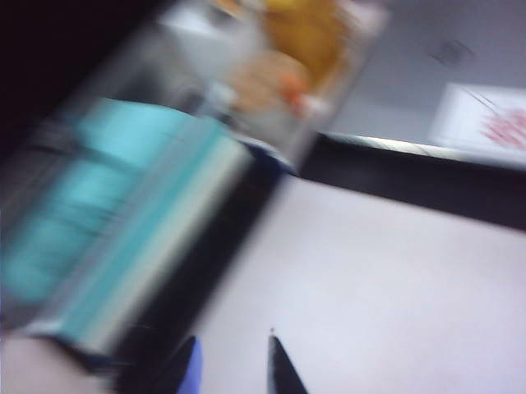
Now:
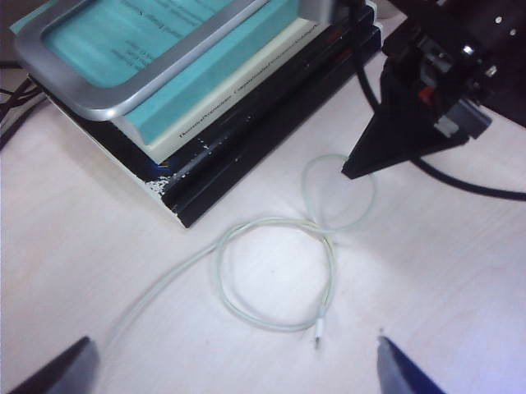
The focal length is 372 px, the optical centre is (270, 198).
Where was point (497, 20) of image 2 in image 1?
moved
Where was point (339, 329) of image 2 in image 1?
out of view
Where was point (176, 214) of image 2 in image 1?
out of view
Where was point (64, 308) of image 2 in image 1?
out of view
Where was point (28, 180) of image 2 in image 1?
out of view
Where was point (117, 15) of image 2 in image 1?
[50, 232]
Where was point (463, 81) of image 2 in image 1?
moved
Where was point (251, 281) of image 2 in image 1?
out of view
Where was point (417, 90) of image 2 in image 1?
moved
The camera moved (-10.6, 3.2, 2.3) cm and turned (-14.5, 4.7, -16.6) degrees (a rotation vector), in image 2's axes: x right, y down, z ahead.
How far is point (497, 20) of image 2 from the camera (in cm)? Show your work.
Same point in image 1: it moved, so can't triangulate
Estimated depth ≈ 17.8 cm
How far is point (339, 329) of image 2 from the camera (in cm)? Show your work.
Same point in image 1: out of view, so can't triangulate
Estimated depth ≈ 28.6 cm
